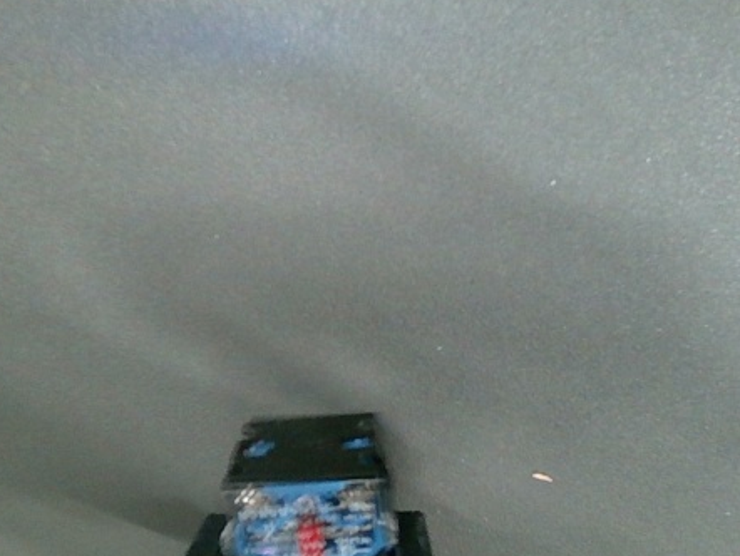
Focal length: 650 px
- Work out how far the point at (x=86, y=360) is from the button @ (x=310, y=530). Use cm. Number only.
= 6.6
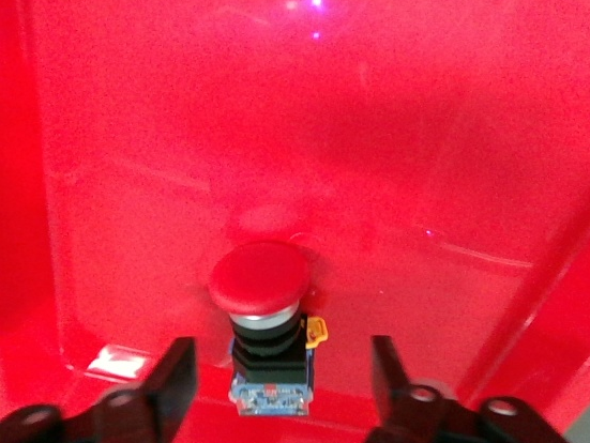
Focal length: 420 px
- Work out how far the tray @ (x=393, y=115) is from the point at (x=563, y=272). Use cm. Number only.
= 10.2
